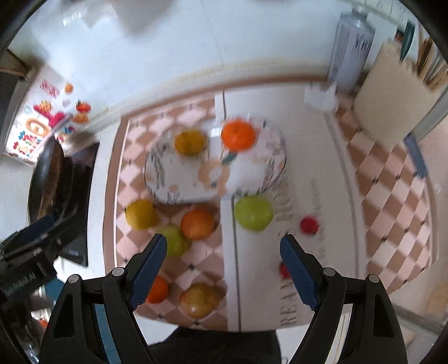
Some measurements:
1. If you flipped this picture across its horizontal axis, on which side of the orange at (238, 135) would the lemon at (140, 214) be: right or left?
Left
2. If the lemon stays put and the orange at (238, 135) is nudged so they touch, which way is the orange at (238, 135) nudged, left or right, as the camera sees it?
Left
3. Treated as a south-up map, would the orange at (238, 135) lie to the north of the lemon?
No
